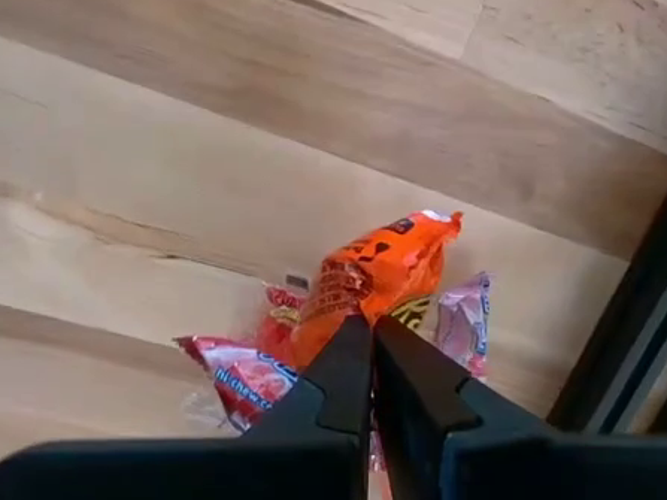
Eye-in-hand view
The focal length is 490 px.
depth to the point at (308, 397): 6.8 centimeters
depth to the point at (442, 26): 16.2 centimeters
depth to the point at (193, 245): 17.3 centimeters
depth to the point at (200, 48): 15.4 centimeters
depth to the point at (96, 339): 17.9 centimeters
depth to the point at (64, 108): 15.4 centimeters
